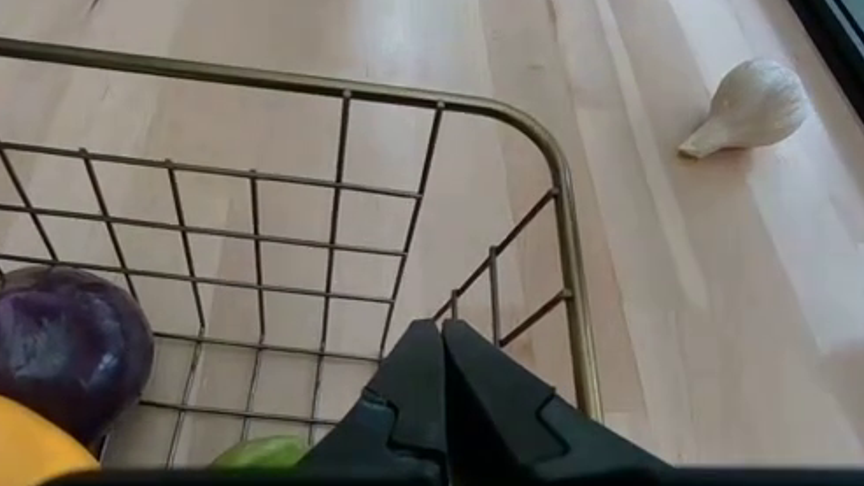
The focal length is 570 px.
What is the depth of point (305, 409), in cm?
22.6
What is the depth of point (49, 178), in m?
0.272
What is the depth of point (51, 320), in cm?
17.8
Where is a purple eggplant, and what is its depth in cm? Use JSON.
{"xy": [42, 341], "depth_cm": 17.4}
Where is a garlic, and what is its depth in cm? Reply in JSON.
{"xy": [759, 102], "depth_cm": 30.2}
